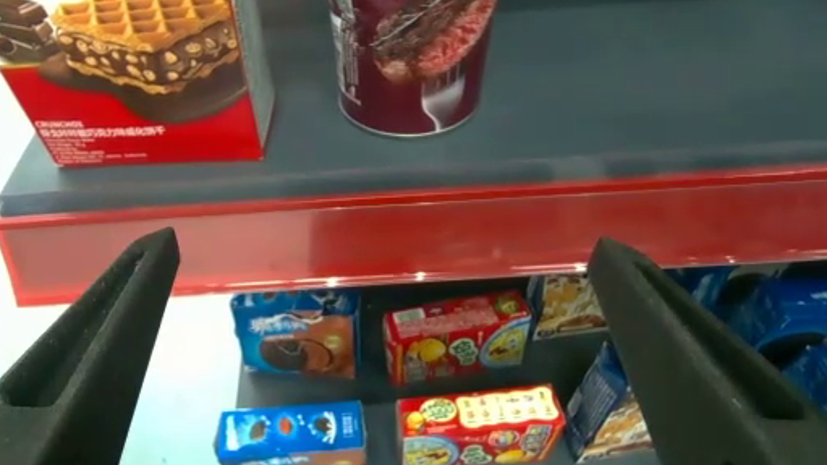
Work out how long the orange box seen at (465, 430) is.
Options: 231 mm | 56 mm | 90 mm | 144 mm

144 mm

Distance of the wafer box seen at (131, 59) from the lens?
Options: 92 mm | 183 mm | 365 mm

183 mm

